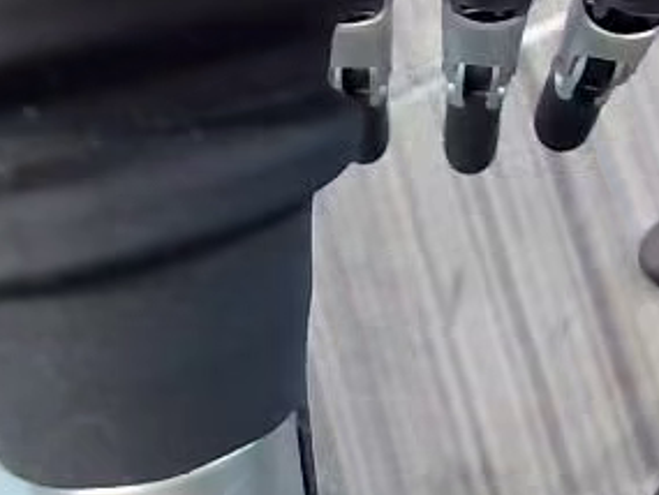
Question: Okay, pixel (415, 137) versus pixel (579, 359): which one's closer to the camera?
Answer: Pixel (579, 359).

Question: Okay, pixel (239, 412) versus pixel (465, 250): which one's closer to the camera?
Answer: Pixel (239, 412).

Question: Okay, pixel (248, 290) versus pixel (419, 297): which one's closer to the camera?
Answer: Pixel (248, 290).

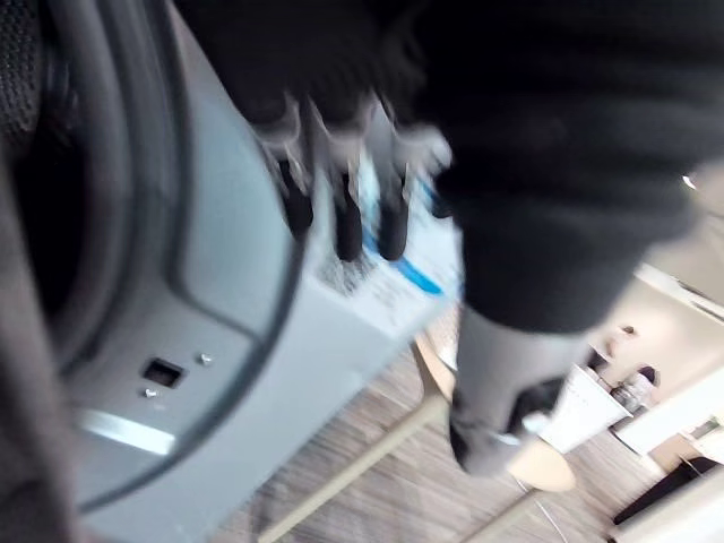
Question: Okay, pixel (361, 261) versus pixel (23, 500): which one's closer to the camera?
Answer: Pixel (23, 500).

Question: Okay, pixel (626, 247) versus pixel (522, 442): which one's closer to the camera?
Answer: Pixel (626, 247).

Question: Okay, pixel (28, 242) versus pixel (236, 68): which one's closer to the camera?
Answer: Pixel (236, 68).

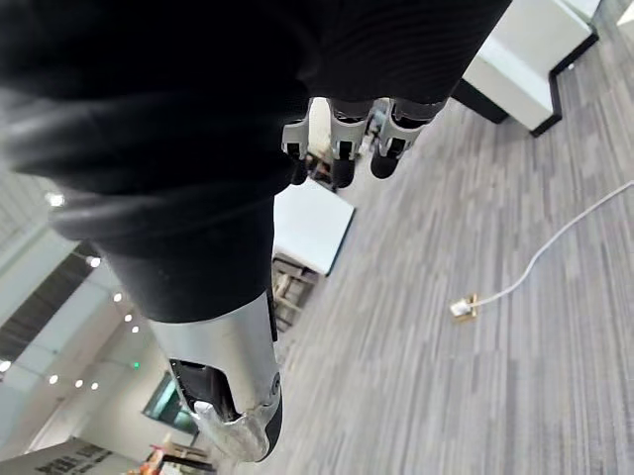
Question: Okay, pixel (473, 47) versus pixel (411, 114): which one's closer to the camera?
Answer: Pixel (473, 47).

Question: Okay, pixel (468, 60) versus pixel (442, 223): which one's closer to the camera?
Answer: Pixel (468, 60).

